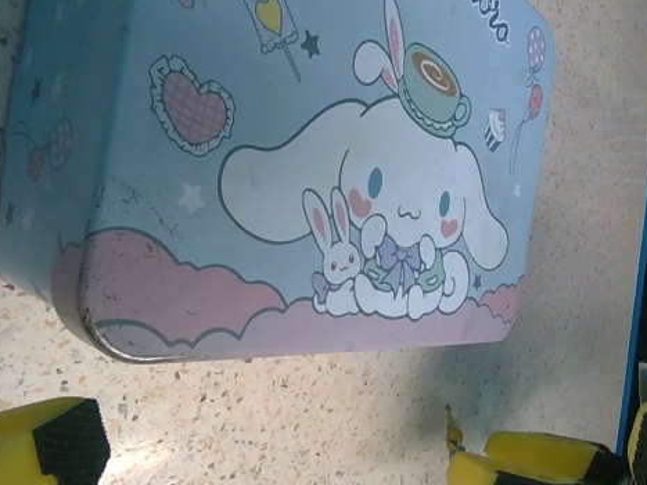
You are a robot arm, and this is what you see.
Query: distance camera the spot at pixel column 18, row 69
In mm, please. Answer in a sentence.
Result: From the viewpoint of this photo, the spot at pixel column 18, row 69 is 145 mm away.
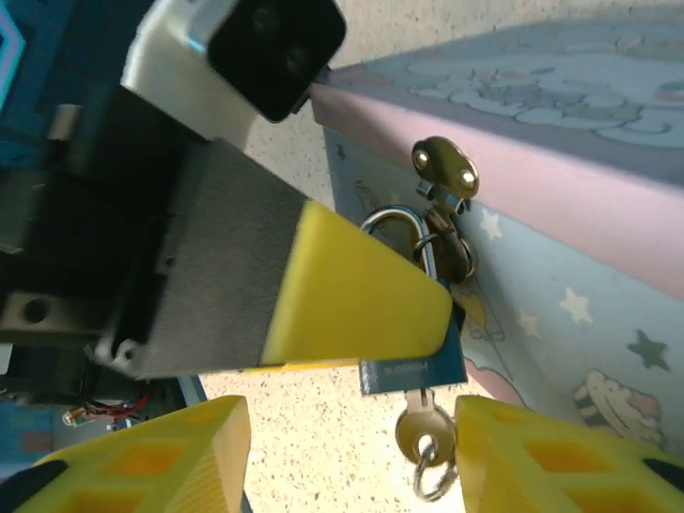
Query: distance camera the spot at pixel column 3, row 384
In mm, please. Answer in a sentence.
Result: From the viewpoint of this photo, the spot at pixel column 3, row 384 is 350 mm away.
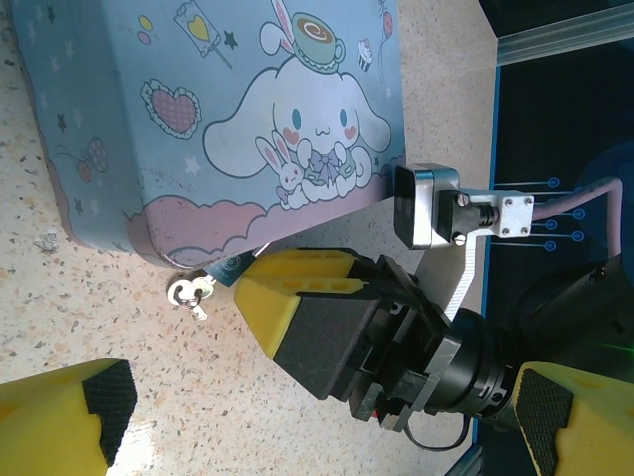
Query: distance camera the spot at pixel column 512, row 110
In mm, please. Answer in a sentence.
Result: From the viewpoint of this photo, the spot at pixel column 512, row 110 is 729 mm away.
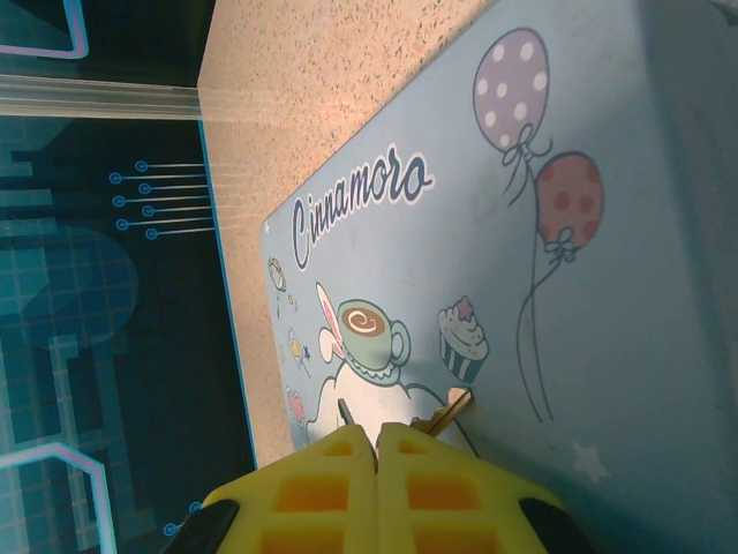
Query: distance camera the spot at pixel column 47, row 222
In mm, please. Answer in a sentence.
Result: From the viewpoint of this photo, the spot at pixel column 47, row 222 is 647 mm away.
